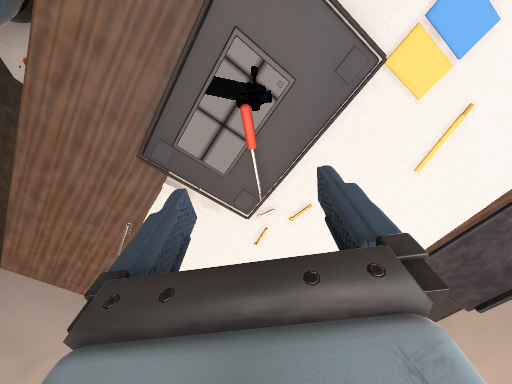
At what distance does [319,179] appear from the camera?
13.8cm

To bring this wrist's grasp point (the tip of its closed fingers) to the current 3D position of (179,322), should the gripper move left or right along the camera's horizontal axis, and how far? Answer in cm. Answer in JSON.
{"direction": "left", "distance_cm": 1.8}

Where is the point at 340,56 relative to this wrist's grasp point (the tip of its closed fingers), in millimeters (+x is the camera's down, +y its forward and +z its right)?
(-250, 221, 157)

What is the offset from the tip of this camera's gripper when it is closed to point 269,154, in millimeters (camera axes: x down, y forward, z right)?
(-87, 314, 33)

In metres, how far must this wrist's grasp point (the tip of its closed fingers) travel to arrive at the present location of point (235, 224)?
0.477

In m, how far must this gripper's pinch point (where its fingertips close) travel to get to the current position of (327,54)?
0.359

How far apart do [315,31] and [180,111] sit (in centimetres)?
29.0

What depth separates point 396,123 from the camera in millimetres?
472

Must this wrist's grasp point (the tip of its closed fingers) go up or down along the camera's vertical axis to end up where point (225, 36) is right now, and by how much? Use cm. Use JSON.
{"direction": "up", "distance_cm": 27.4}

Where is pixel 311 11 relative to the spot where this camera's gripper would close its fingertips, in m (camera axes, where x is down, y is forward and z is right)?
(-0.304, 0.189, 0.095)

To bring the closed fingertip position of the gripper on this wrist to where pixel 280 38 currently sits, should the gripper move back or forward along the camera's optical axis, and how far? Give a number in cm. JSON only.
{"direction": "forward", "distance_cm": 20.7}

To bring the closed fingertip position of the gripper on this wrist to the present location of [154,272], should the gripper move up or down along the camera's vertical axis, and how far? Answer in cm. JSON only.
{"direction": "down", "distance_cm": 3.8}

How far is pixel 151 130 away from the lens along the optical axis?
434mm

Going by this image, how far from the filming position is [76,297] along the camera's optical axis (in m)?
1.872

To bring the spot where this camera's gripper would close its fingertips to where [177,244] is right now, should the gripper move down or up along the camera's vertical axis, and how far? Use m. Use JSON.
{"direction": "down", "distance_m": 0.031}

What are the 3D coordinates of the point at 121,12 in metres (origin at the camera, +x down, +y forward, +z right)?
(-0.326, 0.371, -0.244)

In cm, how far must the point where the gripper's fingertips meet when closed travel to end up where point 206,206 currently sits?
44.1

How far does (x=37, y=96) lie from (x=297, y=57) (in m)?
0.551

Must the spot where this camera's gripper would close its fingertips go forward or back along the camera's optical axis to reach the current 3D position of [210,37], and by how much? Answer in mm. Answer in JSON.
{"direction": "forward", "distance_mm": 205}

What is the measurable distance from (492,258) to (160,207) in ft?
3.530
